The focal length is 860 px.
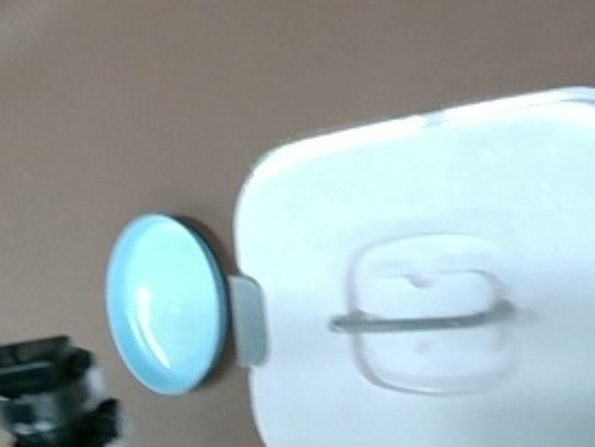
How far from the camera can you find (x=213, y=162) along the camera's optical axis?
0.885 meters

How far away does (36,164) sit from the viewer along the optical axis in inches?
43.93

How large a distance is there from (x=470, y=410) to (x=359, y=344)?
89mm

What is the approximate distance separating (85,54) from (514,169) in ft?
2.261

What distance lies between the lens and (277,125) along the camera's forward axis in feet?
2.683

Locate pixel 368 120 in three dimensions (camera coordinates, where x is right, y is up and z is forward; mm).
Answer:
(62, 89, 739)

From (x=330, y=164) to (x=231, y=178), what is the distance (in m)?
0.315

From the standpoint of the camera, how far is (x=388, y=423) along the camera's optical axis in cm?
54.5

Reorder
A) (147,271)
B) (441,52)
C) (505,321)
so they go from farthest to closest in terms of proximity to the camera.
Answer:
(147,271) → (441,52) → (505,321)

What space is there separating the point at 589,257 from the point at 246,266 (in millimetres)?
263

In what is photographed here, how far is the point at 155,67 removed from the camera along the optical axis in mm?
939

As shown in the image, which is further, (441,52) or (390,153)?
(441,52)

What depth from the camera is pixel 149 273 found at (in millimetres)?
948

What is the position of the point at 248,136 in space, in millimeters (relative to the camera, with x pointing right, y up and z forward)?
(-45, 86, 846)

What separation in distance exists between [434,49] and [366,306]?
9.68 inches

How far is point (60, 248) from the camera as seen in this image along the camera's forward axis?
1.090 m

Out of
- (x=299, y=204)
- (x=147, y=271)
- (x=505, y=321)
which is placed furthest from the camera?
(x=147, y=271)

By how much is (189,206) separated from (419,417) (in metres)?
0.450

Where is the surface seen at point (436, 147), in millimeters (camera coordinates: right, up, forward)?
(84, 46, 505)

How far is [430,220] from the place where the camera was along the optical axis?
20.17 inches

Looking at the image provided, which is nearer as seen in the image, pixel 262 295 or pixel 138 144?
pixel 262 295

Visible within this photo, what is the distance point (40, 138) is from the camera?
1104 millimetres

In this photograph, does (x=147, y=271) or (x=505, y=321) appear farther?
(x=147, y=271)
